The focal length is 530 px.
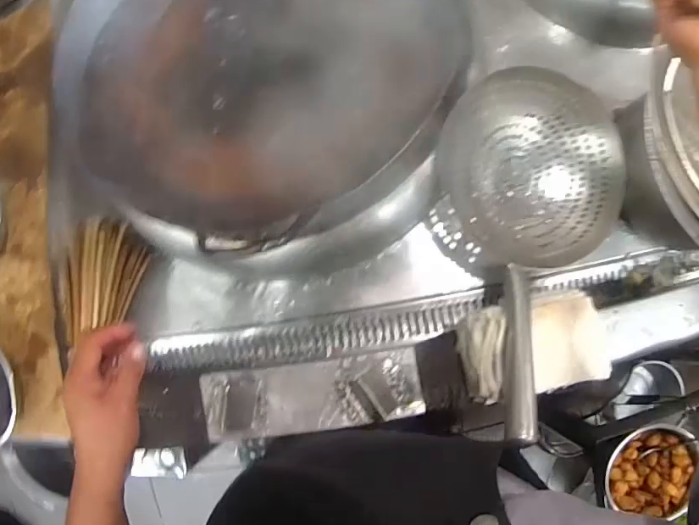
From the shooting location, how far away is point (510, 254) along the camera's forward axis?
612 millimetres

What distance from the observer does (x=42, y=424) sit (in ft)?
1.94

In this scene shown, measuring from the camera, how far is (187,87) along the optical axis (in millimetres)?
549

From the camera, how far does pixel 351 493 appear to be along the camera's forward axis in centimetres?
29.0

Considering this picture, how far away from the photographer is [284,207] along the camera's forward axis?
43.8 centimetres

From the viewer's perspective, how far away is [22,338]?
2.001 ft

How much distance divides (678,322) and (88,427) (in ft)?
2.12

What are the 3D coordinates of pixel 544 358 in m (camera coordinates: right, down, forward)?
(0.208, 0.108, 0.535)

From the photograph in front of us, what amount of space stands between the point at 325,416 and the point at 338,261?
0.606 feet

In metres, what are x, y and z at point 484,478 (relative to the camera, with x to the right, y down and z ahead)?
(0.076, 0.132, 0.291)

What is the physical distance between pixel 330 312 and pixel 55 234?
14.95 inches

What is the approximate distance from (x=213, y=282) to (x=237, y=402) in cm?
16.4

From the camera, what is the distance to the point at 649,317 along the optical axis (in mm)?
569

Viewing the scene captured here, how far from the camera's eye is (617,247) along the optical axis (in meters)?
0.64

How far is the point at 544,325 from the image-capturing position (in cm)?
53.7

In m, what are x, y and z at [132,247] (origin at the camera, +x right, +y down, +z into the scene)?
(-0.271, -0.013, 0.610)
